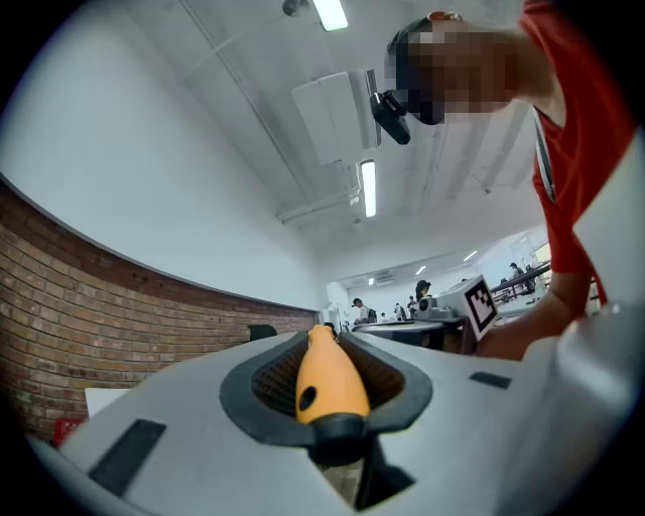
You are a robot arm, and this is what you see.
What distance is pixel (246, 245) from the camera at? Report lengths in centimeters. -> 151.8 cm
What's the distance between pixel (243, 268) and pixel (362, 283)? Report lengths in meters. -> 4.425 m
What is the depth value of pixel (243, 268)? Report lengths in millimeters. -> 1405 mm
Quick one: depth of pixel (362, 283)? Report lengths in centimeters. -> 516.7 cm
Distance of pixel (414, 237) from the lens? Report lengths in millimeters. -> 3463 mm
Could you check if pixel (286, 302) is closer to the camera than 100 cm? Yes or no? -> No
